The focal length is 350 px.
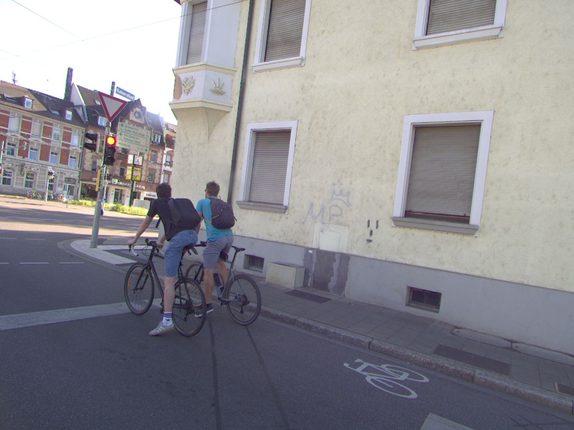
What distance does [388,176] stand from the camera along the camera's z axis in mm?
6857

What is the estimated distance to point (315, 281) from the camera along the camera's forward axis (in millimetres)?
7514

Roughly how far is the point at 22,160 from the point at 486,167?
5965 cm

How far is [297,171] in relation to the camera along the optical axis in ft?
26.5

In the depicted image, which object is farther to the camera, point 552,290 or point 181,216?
point 552,290

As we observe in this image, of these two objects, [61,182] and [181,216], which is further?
[61,182]

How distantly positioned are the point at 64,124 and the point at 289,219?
57838 mm

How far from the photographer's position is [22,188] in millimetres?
50884

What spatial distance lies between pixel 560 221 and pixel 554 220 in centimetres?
9

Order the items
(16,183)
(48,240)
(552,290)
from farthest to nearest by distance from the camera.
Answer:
(16,183) → (48,240) → (552,290)

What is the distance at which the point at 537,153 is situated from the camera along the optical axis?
5488mm

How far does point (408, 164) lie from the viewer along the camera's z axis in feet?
21.9

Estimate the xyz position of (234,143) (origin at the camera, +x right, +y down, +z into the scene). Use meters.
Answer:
(-1.33, -1.77, 9.23)

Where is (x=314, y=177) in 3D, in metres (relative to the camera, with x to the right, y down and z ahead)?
(0.62, -0.80, 7.84)

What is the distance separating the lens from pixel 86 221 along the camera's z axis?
20.1 m

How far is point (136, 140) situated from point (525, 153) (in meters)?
10.2

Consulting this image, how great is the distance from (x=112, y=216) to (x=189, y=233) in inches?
1032

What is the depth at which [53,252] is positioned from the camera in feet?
30.2

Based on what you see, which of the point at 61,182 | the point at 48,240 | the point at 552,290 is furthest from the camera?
the point at 61,182

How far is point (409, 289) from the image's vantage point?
21.1 ft

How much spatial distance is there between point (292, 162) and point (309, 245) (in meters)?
1.89

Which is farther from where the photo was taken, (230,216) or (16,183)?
(16,183)

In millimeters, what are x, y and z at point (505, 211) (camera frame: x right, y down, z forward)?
(3647, -54, 5688)
